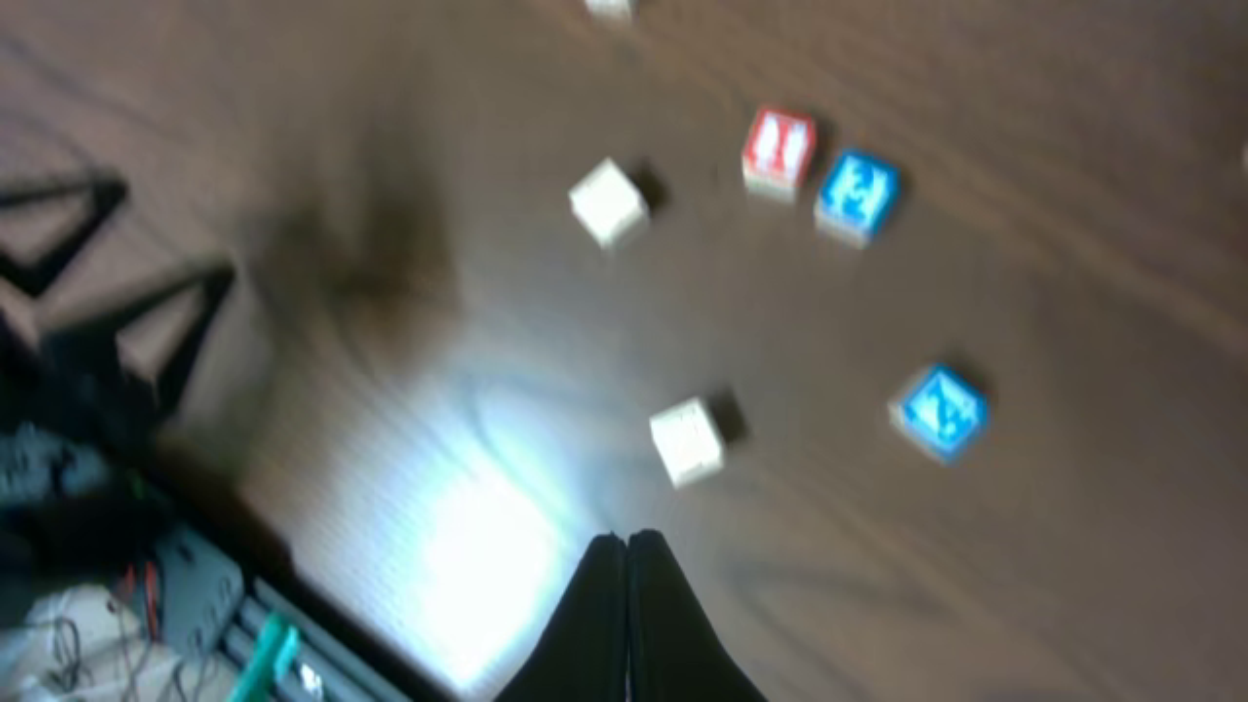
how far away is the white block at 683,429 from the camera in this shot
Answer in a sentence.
The white block at 683,429 lies at roughly 328 mm from the camera.
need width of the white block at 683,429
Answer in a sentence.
From the image, the width of the white block at 683,429 is estimated at 31 mm.
